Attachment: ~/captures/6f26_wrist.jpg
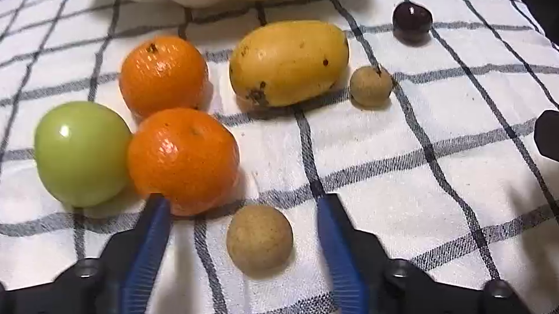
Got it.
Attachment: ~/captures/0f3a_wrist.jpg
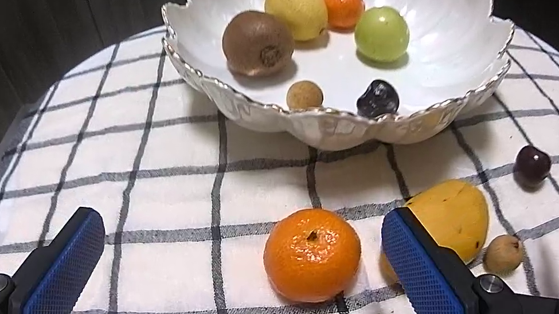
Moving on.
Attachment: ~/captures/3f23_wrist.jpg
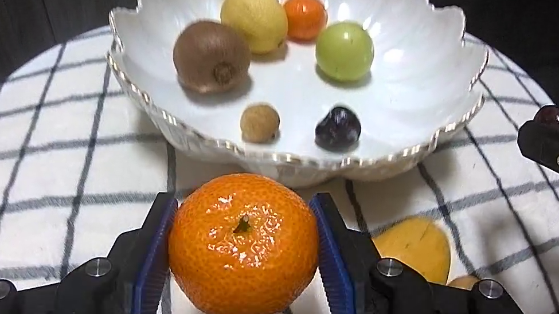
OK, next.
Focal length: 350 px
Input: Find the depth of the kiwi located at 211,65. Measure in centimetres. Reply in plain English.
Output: About 24.5 cm from the camera.
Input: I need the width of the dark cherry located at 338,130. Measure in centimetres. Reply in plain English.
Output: It's about 3.0 cm across.
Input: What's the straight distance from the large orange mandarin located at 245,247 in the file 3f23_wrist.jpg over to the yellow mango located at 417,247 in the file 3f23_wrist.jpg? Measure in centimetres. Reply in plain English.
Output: Best guess: 11.5 cm.
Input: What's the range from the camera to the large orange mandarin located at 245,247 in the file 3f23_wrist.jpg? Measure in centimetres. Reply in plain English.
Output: I'd estimate 8.9 cm.
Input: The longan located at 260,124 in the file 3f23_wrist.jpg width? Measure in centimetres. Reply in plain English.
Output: About 2.5 cm.
